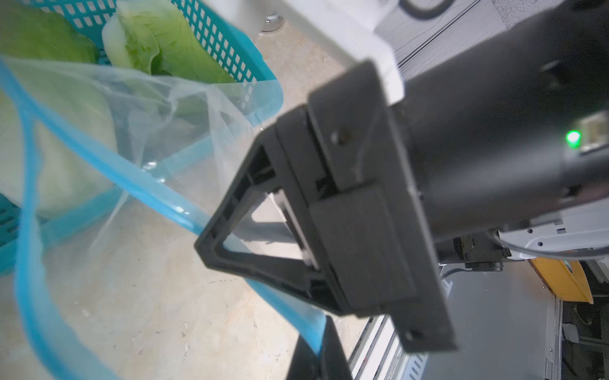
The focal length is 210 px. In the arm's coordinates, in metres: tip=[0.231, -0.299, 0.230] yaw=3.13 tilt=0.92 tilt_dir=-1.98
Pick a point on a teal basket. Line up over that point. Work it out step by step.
Teal basket: at (231, 48)
Where the gripper would land: (238, 298)
Gap right in the image ≈ -0.053 m
Gap up in the image ≈ 0.255 m
Image right, in the arm's axes = (cos(yaw), sin(yaw)) = (cos(3.13), sin(3.13)) = (-1.000, 0.012)
Image up, in the arm's axes = (-sin(yaw), cos(yaw)) = (-0.012, -1.000)
Move = gap right × image right + gap up × image up = -0.053 × (-1.000, 0.012) + 0.255 × (-0.012, -1.000) = (0.050, -0.256) m
Goal = tip + move = (0.231, -0.299) + (0.050, -0.256) = (0.281, -0.555) m
Length of the move = √(0.050² + (-0.256)²) = 0.261 m
Lined up already (within 0.02 m)? 0.261 ≥ 0.02, so no
